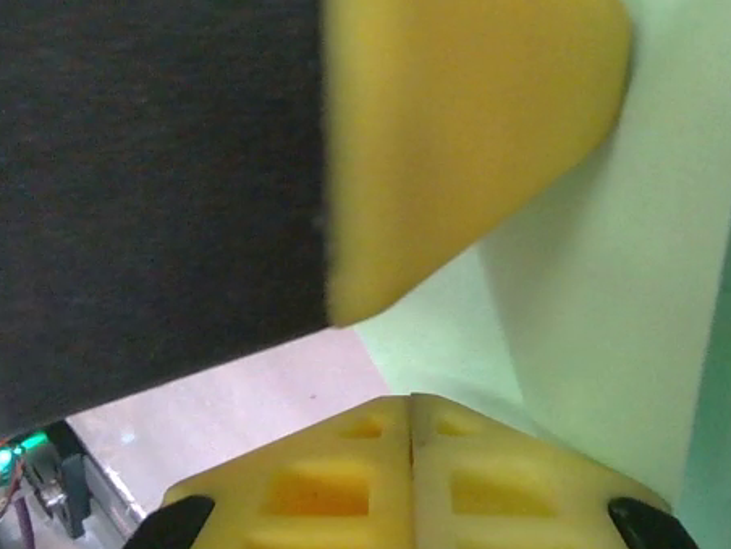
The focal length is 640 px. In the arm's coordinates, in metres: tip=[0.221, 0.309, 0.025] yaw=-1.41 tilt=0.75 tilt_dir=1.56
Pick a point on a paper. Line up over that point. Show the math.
Paper: pixel (681, 169)
Where the gripper would land: (465, 388)
Gap right in the image ≈ 0.028 m
Gap up in the image ≈ 0.044 m
Image right, in the arm's axes = (cos(yaw), sin(yaw)) = (cos(-1.41), sin(-1.41)) = (0.160, -0.987)
Image up, in the arm's axes = (-sin(yaw), cos(yaw)) = (0.987, 0.160)
Move = gap right × image right + gap up × image up = 0.028 × (0.160, -0.987) + 0.044 × (0.987, 0.160) = (0.048, -0.021) m
New position = tip + move = (0.221, 0.309) + (0.048, -0.021) = (0.269, 0.288) m
Distance to move = √(0.048² + (-0.021)²) = 0.052 m
Lined up already (within 0.02 m)? 0.052 ≥ 0.02, so no
